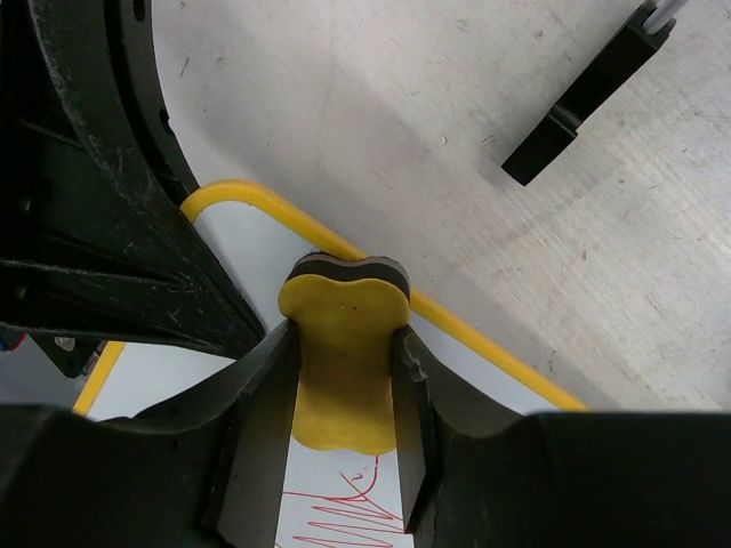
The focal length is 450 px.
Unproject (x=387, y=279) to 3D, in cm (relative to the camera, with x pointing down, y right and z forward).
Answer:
(-0.1, 0.6, 13.1)

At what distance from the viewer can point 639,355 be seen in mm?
203

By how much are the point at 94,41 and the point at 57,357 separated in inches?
12.36

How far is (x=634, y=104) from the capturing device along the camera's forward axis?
176 millimetres

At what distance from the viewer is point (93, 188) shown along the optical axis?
123 millimetres

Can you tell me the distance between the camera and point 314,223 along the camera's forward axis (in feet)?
0.47

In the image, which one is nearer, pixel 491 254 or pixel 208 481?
pixel 208 481

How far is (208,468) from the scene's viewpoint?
0.06 metres

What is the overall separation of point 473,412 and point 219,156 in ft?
0.71

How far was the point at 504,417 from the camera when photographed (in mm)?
73

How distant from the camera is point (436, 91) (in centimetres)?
20.0

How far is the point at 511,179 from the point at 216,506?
0.584 ft

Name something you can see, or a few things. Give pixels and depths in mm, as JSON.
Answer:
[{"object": "whiteboard", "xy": [246, 246], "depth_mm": 145}, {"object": "eraser", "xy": [343, 314], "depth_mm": 136}, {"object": "red scribbles", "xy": [360, 497], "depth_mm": 215}, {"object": "black bar", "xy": [583, 91], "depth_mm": 159}, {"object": "bare table", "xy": [377, 103], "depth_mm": 210}]

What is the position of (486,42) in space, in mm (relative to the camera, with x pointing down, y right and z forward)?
(-101, 51, 188)

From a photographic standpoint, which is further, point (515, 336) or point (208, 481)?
point (515, 336)

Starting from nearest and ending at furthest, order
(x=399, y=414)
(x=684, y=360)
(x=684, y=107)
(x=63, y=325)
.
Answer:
(x=399, y=414) → (x=63, y=325) → (x=684, y=107) → (x=684, y=360)

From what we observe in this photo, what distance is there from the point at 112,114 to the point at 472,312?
0.564ft

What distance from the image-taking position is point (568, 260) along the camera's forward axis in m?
0.20
